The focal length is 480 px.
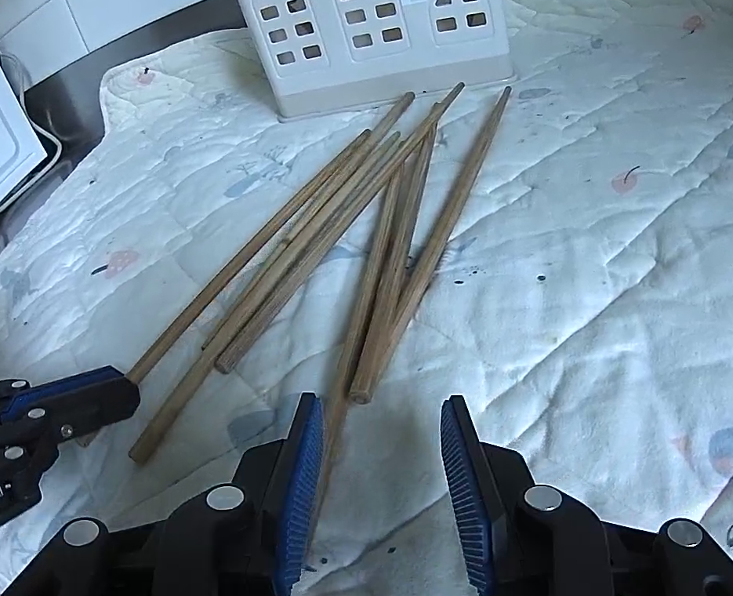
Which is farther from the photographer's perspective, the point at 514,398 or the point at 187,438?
the point at 187,438

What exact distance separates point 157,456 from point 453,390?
0.112 m

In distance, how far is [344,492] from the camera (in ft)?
0.450

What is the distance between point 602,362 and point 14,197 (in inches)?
27.67

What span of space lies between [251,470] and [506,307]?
113 mm

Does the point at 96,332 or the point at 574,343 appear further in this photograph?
the point at 96,332

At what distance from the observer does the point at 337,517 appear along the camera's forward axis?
0.431ft

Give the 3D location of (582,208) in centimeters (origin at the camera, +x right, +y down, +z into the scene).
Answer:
(9.7, -4.0, 19.9)

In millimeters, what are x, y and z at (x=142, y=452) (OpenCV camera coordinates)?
(-87, 60, 166)

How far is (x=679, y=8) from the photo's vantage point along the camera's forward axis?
339 mm

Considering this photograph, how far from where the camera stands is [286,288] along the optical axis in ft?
0.694

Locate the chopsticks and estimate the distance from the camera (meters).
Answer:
(379, 256), 0.207 meters

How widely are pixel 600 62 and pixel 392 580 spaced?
0.381 m

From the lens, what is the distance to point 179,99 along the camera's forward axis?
20.08 inches

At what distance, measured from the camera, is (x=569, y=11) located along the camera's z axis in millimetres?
374

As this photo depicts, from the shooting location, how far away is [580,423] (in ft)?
0.431

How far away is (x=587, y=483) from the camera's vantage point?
0.386ft

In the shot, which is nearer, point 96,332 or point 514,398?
point 514,398
